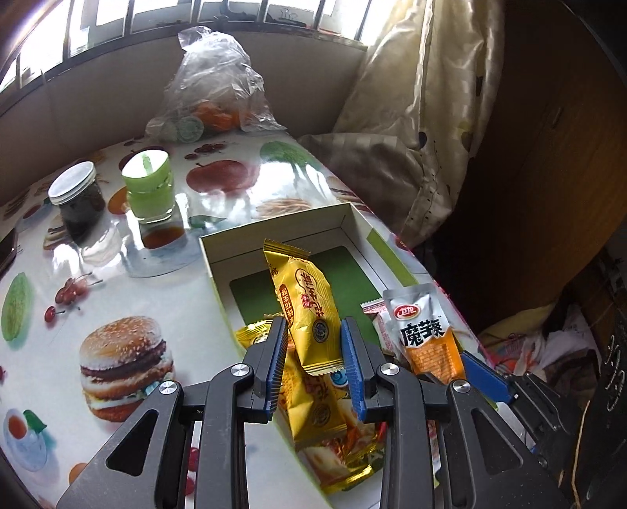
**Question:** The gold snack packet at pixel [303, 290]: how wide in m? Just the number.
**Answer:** 0.03

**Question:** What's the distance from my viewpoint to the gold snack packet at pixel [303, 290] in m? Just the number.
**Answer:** 0.12

